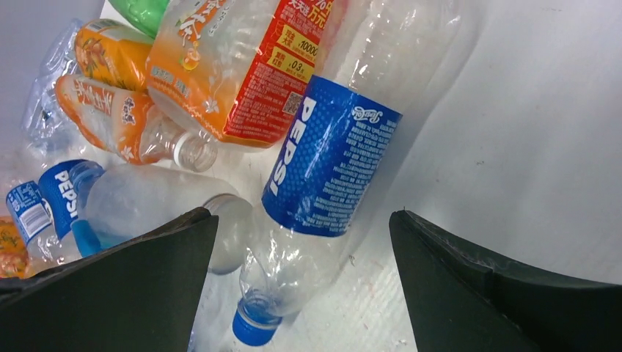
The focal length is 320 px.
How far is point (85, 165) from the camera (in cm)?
31.5
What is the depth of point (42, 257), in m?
0.337
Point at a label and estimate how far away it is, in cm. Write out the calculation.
Position in the image: (342, 128)
Edge pixels: (293, 230), (357, 95)
Size in the image = sqrt((357 - 293)^2 + (230 - 95)^2) = 149 px
Actual size: about 7.4 cm
Depth = focal length * actual size / size in the image = 320 * 7.4 / 149 = 15.9 cm
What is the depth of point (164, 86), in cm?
19.9
